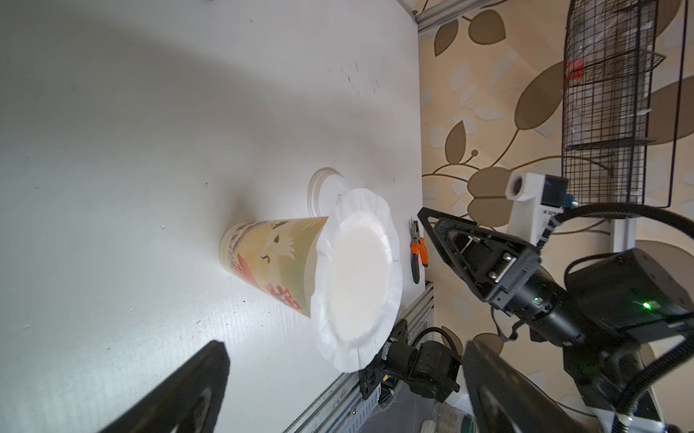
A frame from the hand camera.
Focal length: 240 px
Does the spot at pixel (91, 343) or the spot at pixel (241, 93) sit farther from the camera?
The spot at pixel (241, 93)
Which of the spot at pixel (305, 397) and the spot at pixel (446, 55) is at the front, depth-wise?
The spot at pixel (305, 397)
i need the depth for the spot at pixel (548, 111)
0.556 metres
